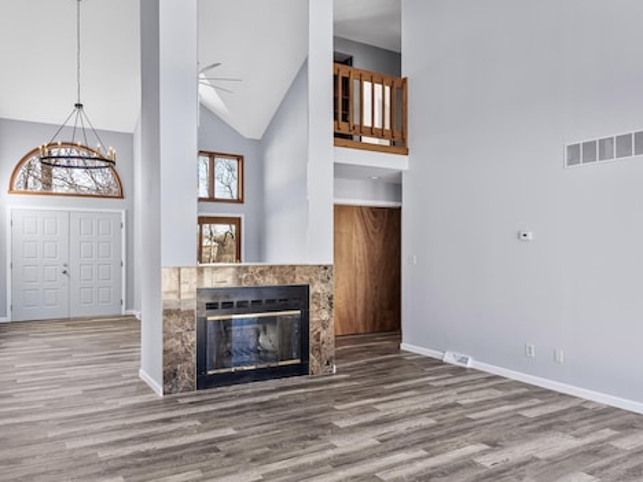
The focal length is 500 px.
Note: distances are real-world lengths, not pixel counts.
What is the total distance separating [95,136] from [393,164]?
22.6 feet

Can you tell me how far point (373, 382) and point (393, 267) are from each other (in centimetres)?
325

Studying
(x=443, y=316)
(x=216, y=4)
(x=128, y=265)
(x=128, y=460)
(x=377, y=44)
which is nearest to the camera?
(x=128, y=460)

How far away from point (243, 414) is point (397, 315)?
4.38 meters

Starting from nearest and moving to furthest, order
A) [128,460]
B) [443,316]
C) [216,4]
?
[128,460] → [216,4] → [443,316]

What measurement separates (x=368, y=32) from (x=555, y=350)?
5779mm

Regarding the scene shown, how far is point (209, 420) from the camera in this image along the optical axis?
3.91 metres

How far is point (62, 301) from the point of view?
985 cm

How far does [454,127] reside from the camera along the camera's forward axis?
5.85 meters

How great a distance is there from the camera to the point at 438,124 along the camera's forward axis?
6.07 m

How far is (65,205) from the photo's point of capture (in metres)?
9.94

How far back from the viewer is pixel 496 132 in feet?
17.4

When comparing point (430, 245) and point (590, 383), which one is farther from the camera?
point (430, 245)

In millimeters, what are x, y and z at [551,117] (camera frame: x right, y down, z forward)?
(2220, -1190, 4745)

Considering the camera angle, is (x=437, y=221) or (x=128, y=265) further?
(x=128, y=265)

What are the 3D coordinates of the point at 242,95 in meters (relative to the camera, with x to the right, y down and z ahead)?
(-0.83, -1.54, 5.33)

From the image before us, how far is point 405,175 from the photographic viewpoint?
6.57m

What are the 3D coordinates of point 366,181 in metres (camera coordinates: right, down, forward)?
(0.68, -0.89, 7.51)

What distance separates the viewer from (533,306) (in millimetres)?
4878

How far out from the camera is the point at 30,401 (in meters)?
4.46

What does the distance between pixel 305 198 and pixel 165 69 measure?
1.85 m

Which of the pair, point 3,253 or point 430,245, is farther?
point 3,253

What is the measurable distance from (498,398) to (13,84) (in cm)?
896
